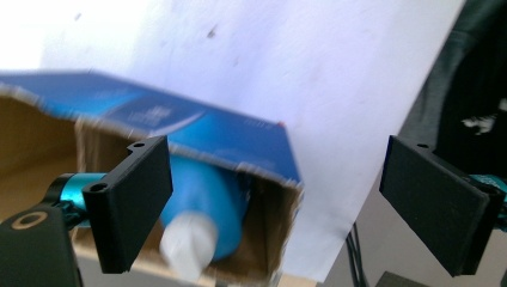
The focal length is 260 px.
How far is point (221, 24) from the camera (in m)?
0.293
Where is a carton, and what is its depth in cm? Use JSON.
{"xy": [77, 115], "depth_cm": 16.5}
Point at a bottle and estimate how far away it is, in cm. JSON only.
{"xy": [205, 209], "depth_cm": 17.3}
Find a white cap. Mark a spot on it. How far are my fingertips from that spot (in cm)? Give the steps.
Where the fingertips would meet: pixel (275, 160), depth ≈ 11.4 cm
White cap: pixel (190, 232), depth ≈ 15.3 cm
Ahead = object depth - fingertip depth = 15.3 - 11.4 = 3.9 cm
Right of the fingertips ≈ -4.7 cm
Down from the fingertips ≈ 4.5 cm
Distance = √(ahead² + right² + down²) = √(3.9² + (-4.7)² + 4.5²) = 7.6 cm
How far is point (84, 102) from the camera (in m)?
0.192
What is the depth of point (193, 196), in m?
0.175
